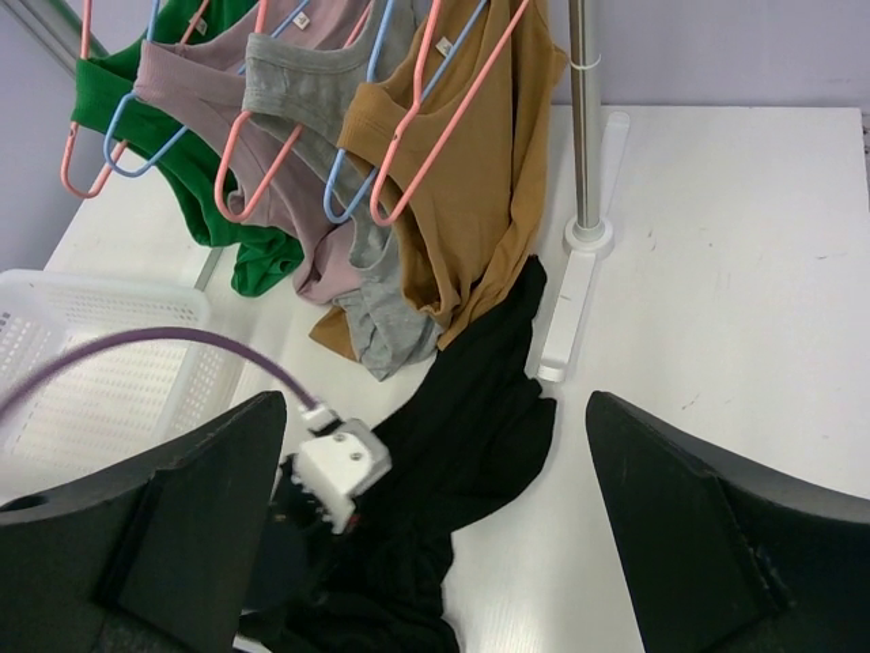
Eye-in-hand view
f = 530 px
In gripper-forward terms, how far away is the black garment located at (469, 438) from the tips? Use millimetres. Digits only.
184
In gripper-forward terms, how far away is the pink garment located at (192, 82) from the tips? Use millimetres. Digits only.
314
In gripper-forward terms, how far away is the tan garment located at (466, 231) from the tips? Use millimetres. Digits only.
304
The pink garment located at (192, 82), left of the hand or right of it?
left
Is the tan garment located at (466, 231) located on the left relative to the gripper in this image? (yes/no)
no
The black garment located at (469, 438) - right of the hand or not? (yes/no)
yes
